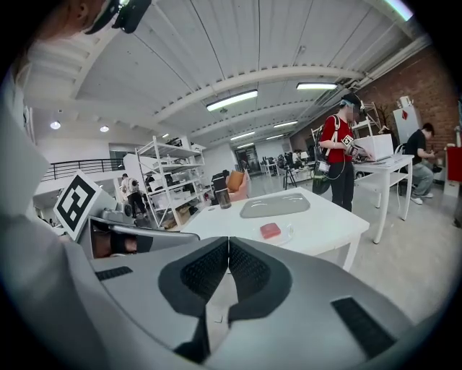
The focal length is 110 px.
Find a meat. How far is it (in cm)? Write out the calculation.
Position in the image: (271, 230)
Edge pixels: (261, 233), (279, 227)
Span in the image = √((279 − 261)² + (233 − 227)²) = 19 px
Real span ≈ 6.4 cm
Distance = focal length × real span / span in the image = 110 × 6.4 / 19 = 37.1 cm
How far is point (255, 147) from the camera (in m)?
5.221
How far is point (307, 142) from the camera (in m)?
4.439
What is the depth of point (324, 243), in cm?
23.4
